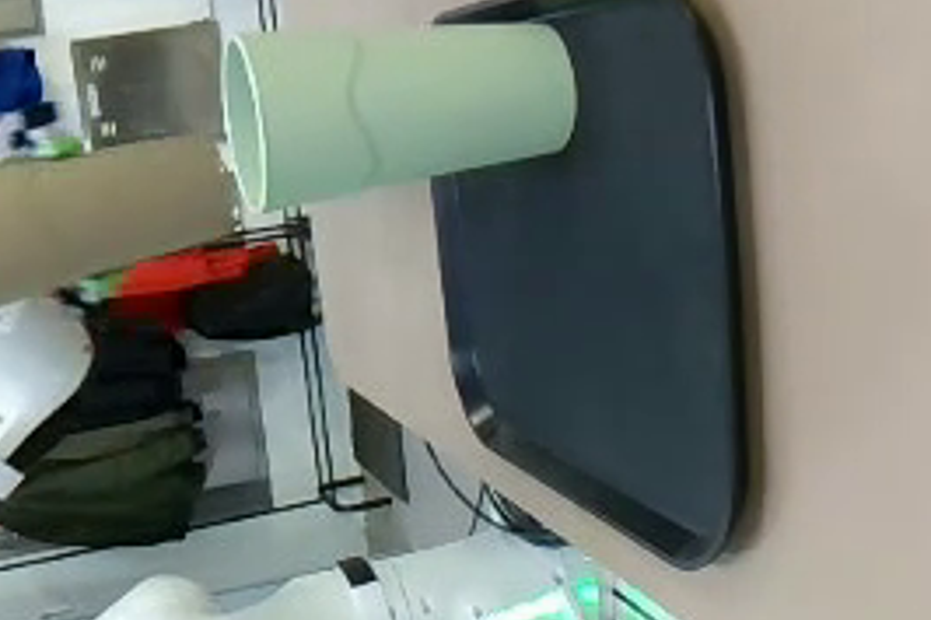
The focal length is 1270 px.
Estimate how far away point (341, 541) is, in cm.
455.1
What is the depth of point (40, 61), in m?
4.070
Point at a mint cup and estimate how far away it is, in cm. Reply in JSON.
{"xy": [341, 113], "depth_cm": 54.5}
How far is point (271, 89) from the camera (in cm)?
53.4
